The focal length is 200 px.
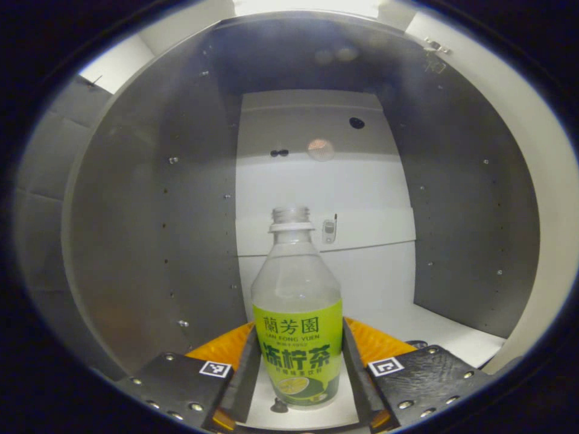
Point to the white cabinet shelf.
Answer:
(439, 332)

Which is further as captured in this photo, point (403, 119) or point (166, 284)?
point (403, 119)

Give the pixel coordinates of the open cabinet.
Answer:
[151, 242]

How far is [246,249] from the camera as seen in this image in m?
0.34

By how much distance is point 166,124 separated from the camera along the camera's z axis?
0.427ft

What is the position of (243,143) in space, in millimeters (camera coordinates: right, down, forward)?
(-98, -175, 372)

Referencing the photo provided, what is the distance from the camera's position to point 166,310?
115 millimetres

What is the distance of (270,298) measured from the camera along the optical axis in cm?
10.2

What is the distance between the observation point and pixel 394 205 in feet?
1.18

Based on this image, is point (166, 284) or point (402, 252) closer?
point (166, 284)

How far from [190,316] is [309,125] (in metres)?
0.44

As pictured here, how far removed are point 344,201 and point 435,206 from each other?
17.8cm

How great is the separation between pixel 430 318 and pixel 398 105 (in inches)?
20.48

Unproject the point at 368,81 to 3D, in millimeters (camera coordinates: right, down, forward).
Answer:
(198, -399, 345)

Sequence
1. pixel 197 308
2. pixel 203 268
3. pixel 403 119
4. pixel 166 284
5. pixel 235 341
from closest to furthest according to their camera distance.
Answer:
1. pixel 235 341
2. pixel 166 284
3. pixel 197 308
4. pixel 203 268
5. pixel 403 119

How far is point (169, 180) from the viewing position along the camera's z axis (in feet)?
0.48

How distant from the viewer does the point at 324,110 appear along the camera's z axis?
391 mm

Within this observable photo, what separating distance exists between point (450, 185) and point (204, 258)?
382mm

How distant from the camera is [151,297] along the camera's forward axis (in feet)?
0.34

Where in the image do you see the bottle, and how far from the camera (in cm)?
(297, 314), 9.3 cm
